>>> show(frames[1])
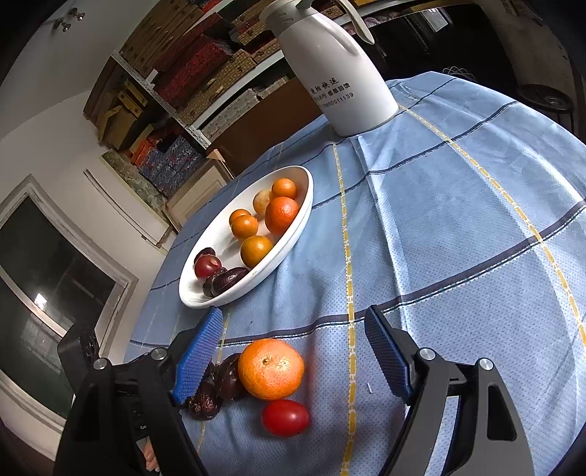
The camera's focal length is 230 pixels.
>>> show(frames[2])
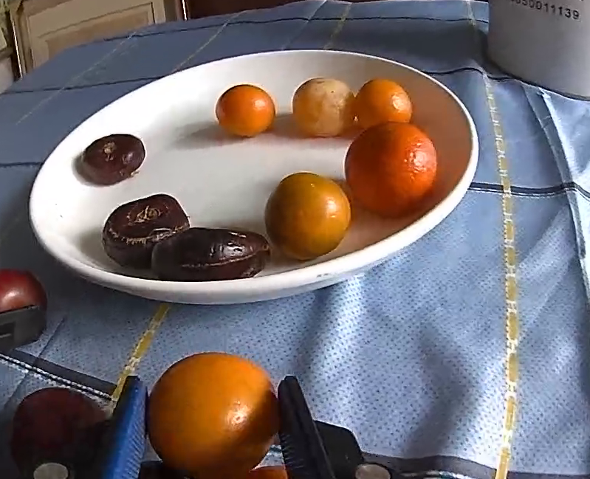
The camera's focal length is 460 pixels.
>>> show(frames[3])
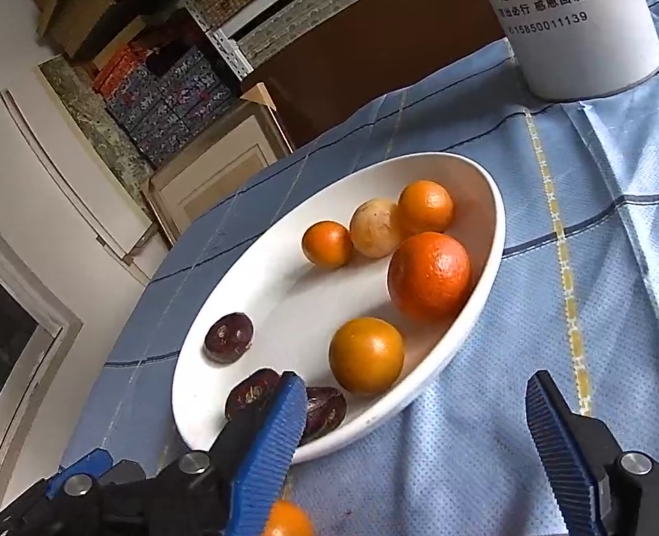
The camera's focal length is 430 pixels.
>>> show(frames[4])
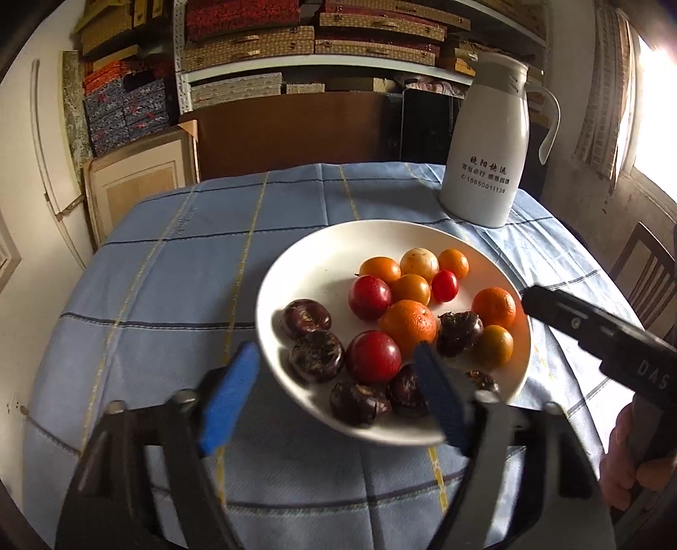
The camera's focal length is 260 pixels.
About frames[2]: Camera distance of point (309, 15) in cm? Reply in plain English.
Point (309, 15) appears at a camera distance of 53.4 cm.
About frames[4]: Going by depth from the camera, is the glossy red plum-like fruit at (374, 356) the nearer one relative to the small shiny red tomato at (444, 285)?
Yes.
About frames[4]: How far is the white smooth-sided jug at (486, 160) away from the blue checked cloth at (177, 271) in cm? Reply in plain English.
Measured in 3D, the distance from the white smooth-sided jug at (486, 160) to the blue checked cloth at (177, 271) is 46.8 cm.
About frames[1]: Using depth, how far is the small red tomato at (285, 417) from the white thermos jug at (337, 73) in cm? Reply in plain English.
The actual distance between the small red tomato at (285, 417) and the white thermos jug at (337, 73) is close to 42.4 cm.
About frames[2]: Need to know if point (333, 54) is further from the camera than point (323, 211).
Yes.
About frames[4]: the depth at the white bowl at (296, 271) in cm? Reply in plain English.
Seen from the camera, the white bowl at (296, 271) lies at a depth of 26.1 cm.
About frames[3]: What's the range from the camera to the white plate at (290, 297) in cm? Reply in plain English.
Measured from the camera, the white plate at (290, 297) is 34.0 cm away.
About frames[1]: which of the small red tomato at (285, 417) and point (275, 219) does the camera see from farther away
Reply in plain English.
Between point (275, 219) and the small red tomato at (285, 417), the one that lies farther from the camera is point (275, 219).
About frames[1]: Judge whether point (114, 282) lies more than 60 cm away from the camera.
Yes.
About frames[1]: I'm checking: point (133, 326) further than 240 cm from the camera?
No.
